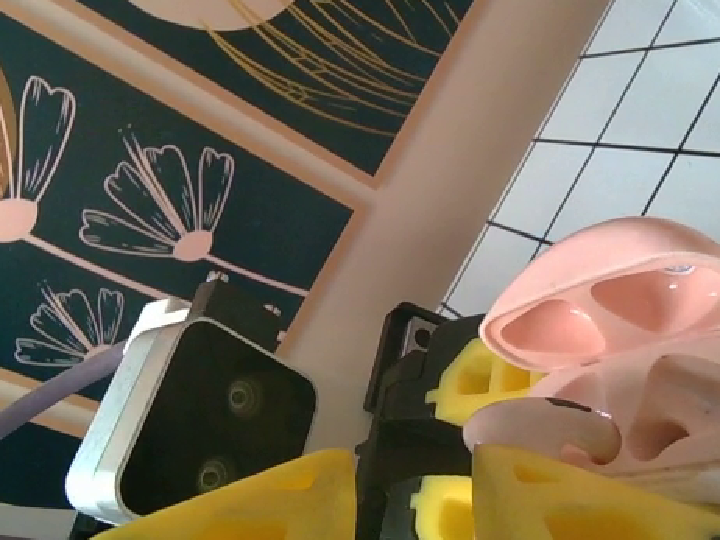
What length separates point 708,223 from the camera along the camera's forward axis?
0.398 metres

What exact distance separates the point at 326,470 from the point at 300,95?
60.5 centimetres

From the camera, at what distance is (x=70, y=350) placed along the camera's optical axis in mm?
643

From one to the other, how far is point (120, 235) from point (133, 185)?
0.052m

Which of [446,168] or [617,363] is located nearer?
[617,363]

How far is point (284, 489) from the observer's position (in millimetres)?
77

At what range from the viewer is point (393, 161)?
27.05 inches

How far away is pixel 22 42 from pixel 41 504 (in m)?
0.468

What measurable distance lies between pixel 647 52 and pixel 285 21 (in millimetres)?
353

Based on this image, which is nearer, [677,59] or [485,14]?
[677,59]

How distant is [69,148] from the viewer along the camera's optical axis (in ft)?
1.962

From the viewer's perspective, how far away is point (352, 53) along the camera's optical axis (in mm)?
649

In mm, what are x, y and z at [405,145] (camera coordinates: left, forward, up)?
(-52, 687, 140)

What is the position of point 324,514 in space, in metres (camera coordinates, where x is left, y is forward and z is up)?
(0.004, 0.070, -0.028)

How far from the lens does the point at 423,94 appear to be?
26.70 inches

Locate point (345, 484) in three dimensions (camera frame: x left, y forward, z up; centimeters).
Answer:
(0.2, 8.3, -2.9)

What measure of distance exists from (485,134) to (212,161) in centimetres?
30.8

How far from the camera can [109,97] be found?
1.960 ft

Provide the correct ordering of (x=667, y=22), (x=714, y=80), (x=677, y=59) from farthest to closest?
(x=667, y=22) → (x=677, y=59) → (x=714, y=80)

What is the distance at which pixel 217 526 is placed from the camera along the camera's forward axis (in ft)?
0.235

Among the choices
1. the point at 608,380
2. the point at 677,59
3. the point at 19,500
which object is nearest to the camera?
the point at 608,380

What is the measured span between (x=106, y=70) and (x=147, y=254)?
7.16 inches

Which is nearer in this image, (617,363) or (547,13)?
(617,363)
